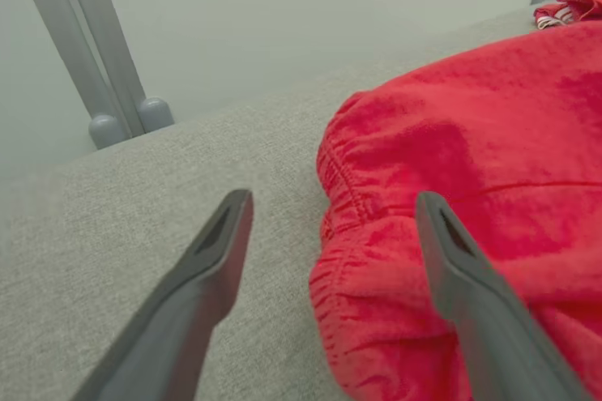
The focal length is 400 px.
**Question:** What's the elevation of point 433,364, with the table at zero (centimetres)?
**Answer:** 3.4 cm

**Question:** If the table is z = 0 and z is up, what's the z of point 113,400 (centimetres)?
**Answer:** 8.2 cm

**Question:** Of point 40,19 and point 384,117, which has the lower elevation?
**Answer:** point 40,19

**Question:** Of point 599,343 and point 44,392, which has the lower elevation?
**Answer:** point 44,392

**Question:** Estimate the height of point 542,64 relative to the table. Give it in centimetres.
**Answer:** 7.2 cm

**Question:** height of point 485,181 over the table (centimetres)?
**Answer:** 5.4 cm

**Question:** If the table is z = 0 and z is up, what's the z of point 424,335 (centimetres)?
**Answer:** 4.0 cm

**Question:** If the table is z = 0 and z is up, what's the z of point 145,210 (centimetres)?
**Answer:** 0.0 cm

